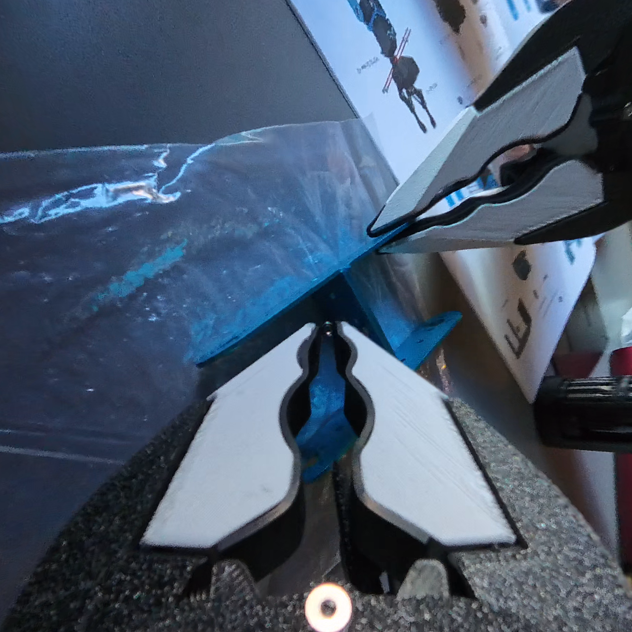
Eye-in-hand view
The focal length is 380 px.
farther one between the point at <624, 467> and the point at <57, 190>: the point at <624, 467>
the point at <444, 547> depth: 6 centimetres
depth order the point at <92, 28> vs the point at <383, 464> - farther: the point at <92, 28>
closest between the point at <622, 257> and the point at <609, 548>: the point at <609, 548>
true distance the point at <622, 257> to the point at <383, 464>: 52 centimetres
point-to-point distance the point at <444, 547>–the point at <609, 548>: 39 centimetres
